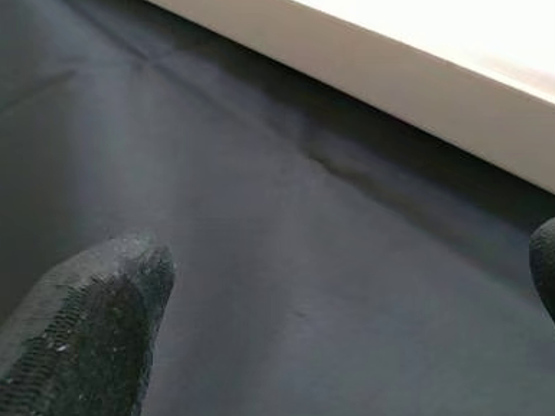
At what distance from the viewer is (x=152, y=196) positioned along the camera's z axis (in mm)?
226

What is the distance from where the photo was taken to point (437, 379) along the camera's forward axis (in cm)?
16.6

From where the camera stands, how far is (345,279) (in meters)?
0.193

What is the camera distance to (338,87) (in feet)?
0.876

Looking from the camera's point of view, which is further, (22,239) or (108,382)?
(22,239)

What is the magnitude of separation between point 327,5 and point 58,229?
145 mm

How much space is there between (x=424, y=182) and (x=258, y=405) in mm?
109

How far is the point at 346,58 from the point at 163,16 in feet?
0.435

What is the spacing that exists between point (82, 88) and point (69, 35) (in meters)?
0.057

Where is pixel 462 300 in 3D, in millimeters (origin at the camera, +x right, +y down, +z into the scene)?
(59, 30, 185)

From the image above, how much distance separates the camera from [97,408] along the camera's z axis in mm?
75

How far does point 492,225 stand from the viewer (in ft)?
0.682

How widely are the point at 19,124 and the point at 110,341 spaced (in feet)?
0.691

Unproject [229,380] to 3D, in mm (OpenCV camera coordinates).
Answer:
(-13, 49, 169)

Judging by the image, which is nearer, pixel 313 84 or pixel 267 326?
pixel 267 326

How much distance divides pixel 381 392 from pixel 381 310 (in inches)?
1.10

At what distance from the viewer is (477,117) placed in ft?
0.727

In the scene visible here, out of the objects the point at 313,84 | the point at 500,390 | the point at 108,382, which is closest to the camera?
the point at 108,382

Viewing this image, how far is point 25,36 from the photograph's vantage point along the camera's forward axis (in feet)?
1.051

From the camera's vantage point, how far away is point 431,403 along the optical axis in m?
0.161

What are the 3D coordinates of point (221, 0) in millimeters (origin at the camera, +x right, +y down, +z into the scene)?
(-28, -107, 300)

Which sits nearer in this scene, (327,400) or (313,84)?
(327,400)

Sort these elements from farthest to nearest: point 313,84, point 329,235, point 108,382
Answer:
point 313,84 > point 329,235 > point 108,382
